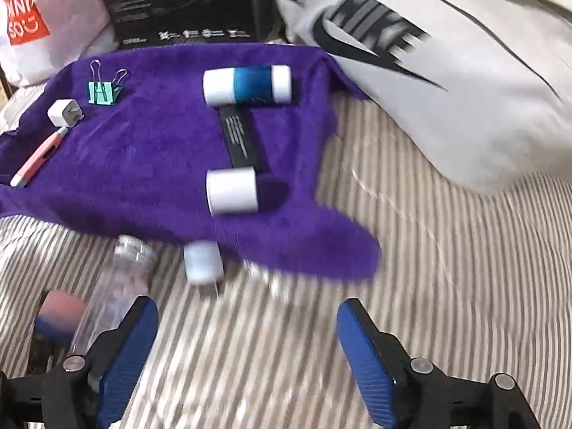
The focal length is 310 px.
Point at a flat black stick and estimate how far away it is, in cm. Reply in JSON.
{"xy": [241, 141], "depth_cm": 24.0}
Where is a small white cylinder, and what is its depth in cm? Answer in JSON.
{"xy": [232, 192], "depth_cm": 20.0}
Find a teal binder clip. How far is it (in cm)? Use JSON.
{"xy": [103, 91], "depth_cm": 30.1}
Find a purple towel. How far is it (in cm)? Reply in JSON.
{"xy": [161, 176], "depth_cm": 24.7}
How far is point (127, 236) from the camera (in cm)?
19.4
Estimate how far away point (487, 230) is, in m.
0.191
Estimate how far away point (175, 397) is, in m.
0.166
